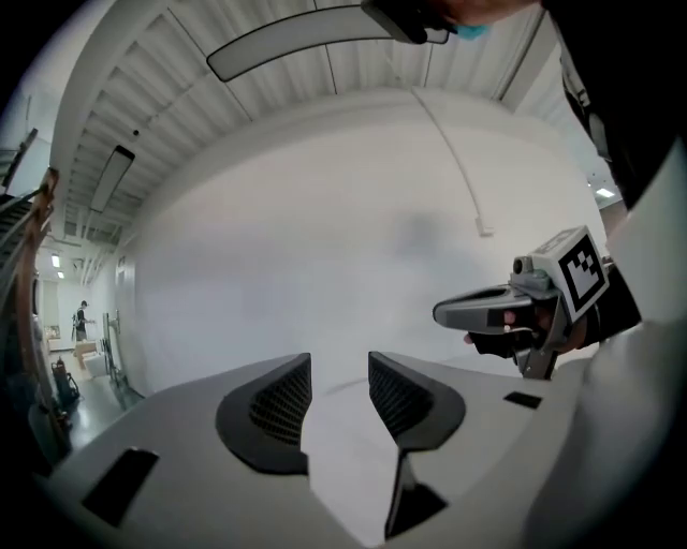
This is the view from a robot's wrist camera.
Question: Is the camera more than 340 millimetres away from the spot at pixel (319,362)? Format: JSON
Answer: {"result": true}

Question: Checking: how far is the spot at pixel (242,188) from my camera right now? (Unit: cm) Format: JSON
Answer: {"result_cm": 84.8}

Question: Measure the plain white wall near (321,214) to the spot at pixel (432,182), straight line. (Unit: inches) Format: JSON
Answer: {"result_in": 22.5}

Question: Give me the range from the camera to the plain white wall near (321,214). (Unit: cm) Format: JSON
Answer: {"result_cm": 74.6}

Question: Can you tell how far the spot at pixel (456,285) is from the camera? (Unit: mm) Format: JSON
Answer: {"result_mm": 625}

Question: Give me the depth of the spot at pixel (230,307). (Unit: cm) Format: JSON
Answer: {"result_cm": 79.0}

